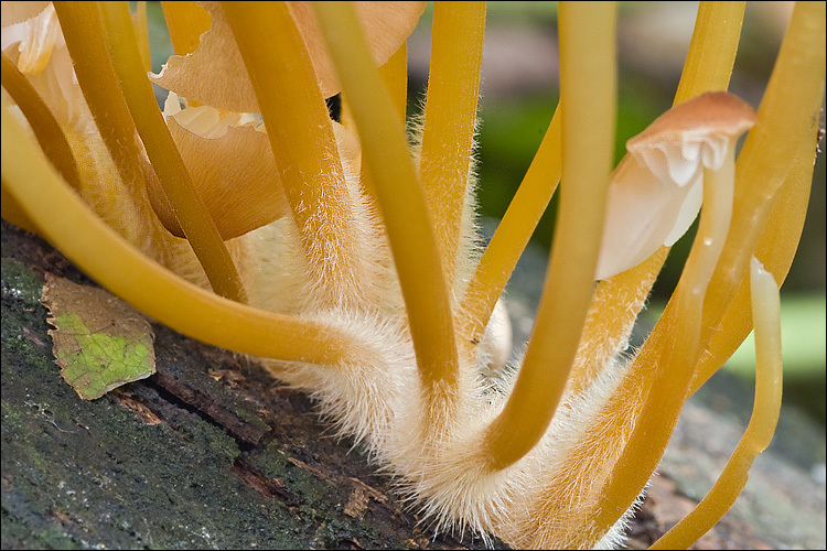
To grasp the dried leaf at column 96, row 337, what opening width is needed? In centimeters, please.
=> 0.9 centimeters or so.
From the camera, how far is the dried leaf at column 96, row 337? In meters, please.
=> The camera is 0.118 meters from the dried leaf at column 96, row 337.
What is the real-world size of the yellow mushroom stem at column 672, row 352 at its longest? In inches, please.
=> Approximately 1.5 inches.
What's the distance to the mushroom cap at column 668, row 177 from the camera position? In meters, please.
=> 0.104 meters or so.
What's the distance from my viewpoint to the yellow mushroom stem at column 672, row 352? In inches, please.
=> 4.4 inches or so.
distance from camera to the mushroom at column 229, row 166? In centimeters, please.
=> I'd estimate 12.0 centimeters.
